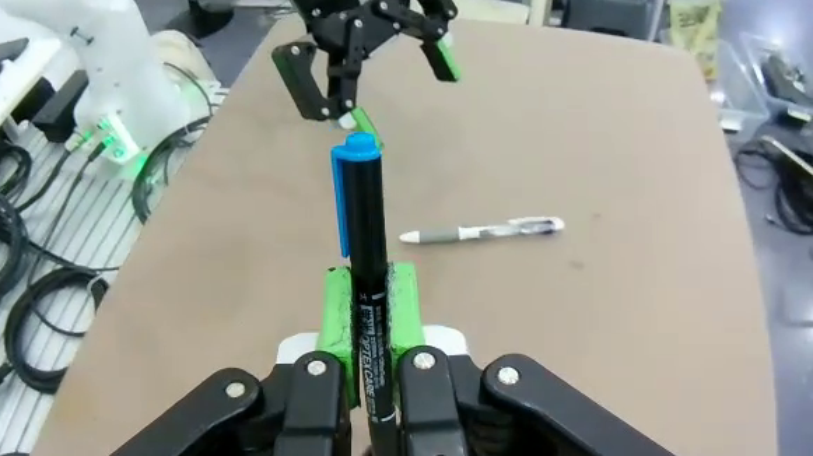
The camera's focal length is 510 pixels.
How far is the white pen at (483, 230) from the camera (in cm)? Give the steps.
Real size ≈ 14.3 cm
Endpoints: (399, 238), (563, 223)
Apparent size = sqrt((563 - 399)^2 + (238 - 223)^2) = 165 px
Distance = focal length * real size / apparent size = 510 * 14.3 / 165 = 44.2 cm
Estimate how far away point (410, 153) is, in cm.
49.5
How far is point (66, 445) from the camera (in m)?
0.324
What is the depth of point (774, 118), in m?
1.506
